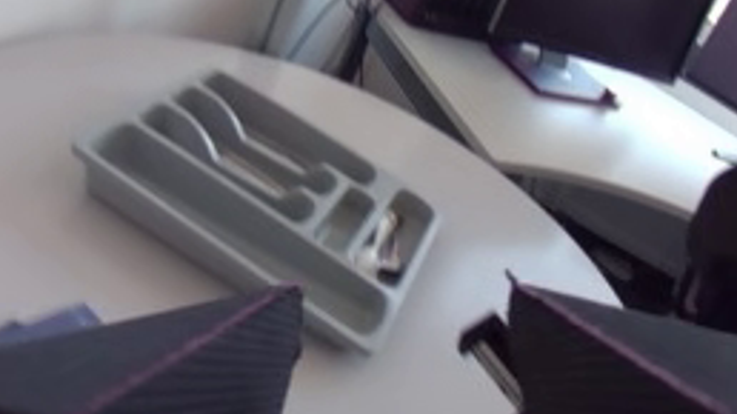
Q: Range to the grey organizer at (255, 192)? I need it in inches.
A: 28.4 in
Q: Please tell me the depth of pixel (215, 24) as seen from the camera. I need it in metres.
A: 1.320 m
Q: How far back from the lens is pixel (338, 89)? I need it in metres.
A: 1.043 m
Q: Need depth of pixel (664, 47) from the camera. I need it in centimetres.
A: 150.3 cm
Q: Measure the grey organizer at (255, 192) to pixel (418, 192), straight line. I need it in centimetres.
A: 25.6 cm
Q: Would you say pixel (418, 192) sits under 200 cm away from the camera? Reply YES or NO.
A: YES
